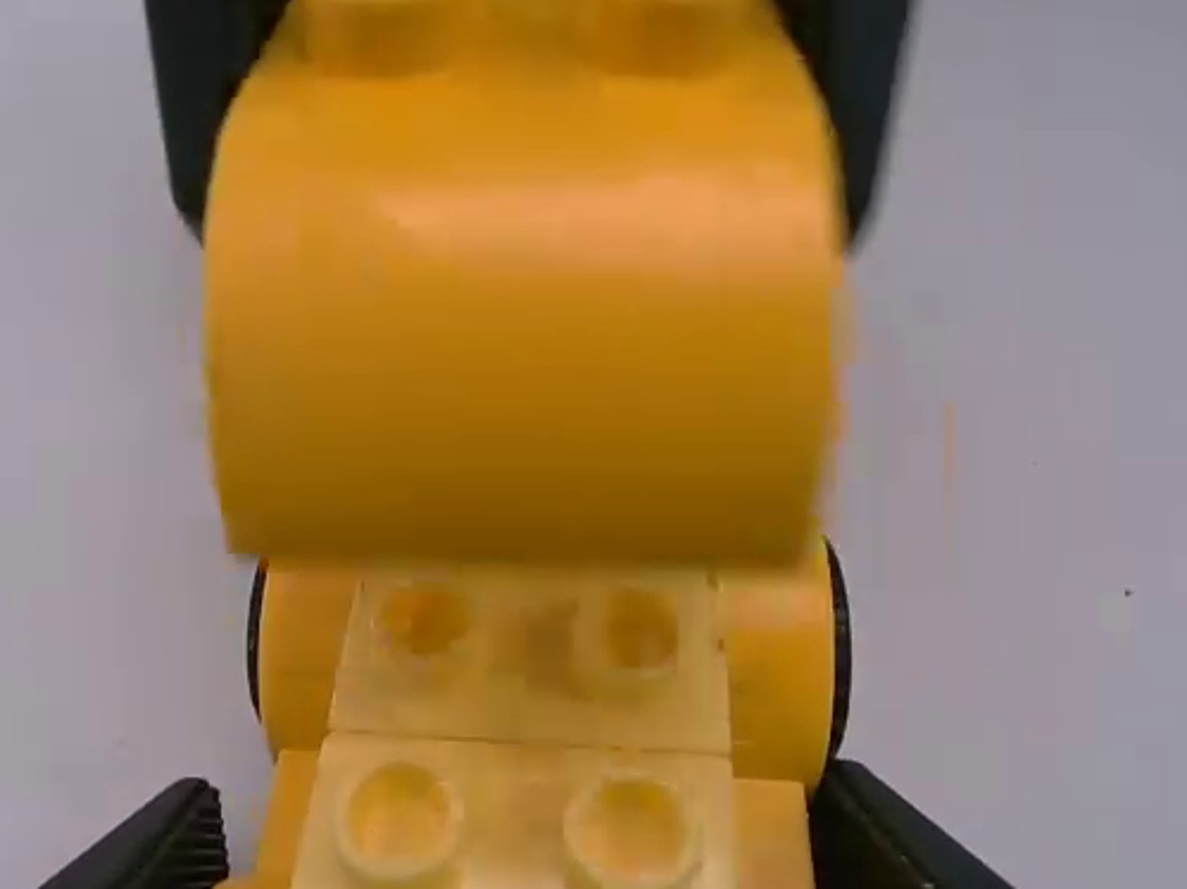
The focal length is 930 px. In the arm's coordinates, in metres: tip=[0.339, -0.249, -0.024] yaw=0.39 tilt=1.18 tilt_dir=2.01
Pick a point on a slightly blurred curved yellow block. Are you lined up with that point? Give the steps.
Slightly blurred curved yellow block: pixel (524, 362)
Spot straight below the gripper: (512, 823)
Error right in the image ≈ 0.007 m
Error up in the image ≈ -0.002 m
Image right, in the arm's axes = (cos(yaw), sin(yaw)) = (cos(0.39), sin(0.39)) = (0.925, 0.380)
Image up, in the arm's axes = (-sin(yaw), cos(yaw)) = (-0.380, 0.925)
Move = error right × image right + error up × image up = 0.007 × (0.925, 0.380) + (-0.002) × (-0.380, 0.925) = (0.007, 0.001) m
New position = tip + move = (0.339, -0.249) + (0.007, 0.001) = (0.346, -0.248) m
Distance to move = √(0.007² + 0.001²) = 0.007 m
Lined up (within 0.02 m)? 0.007 < 0.02, so yes
